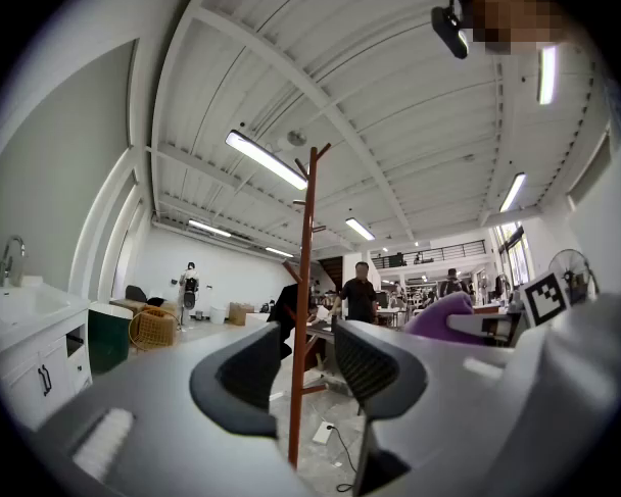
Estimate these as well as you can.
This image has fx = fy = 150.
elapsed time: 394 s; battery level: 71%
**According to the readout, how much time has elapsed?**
The elapsed time is 394 s.

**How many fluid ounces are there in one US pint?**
There are 16 US fluid ounces in one US pint.

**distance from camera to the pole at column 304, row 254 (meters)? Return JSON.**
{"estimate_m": 0.46}

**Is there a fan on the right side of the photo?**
Yes, a fan can be seen on the right side.

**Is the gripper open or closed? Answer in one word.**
Open

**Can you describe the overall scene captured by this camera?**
A wide fisheye view shows a bright, white indoor workspace with a high beamed ceiling and long light fixtures. A tall reddish-brown wooden rack stands in the middle, with a sink and cabinet to the left and people and cluttered tables in the background. Dark gripper fingers are visible in the foreground.

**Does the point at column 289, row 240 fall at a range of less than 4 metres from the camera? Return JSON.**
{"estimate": false}

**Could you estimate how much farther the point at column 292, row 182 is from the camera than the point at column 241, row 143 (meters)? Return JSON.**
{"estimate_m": 0.59}

